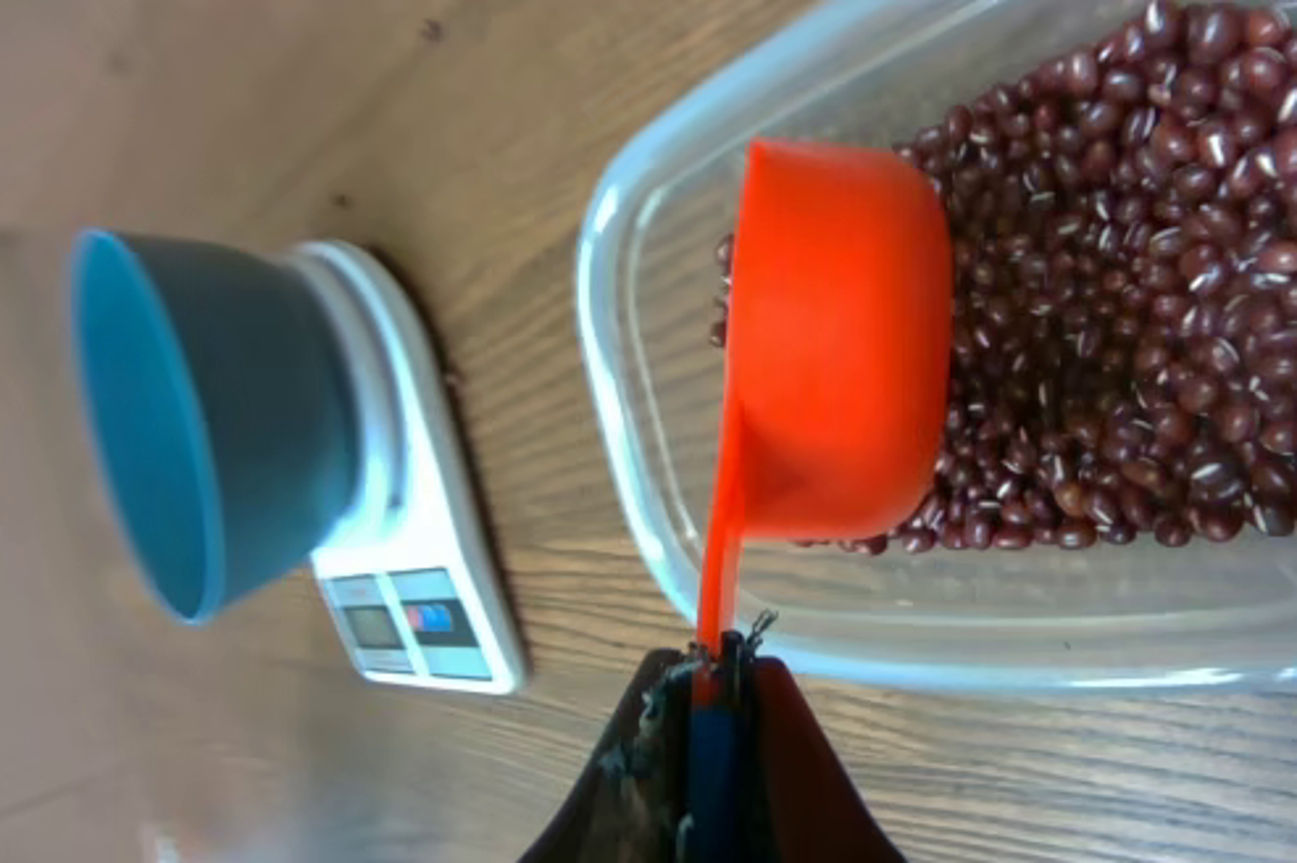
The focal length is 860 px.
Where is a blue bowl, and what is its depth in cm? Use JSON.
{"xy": [209, 353], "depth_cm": 30.3}
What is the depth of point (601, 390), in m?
0.20
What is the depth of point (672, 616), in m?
0.31
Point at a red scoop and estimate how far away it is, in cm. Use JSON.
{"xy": [835, 390], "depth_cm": 10.9}
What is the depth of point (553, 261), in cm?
31.7
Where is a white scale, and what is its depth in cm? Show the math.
Location: (403, 561)
Edges: (310, 243), (439, 687)
Size in the image = √((439 - 310)² + (687 - 243)²) = 462 px
True size ≈ 21.6 cm
Depth = focal length · true size / size in the image = 860 · 21.6 / 462 = 40.2 cm
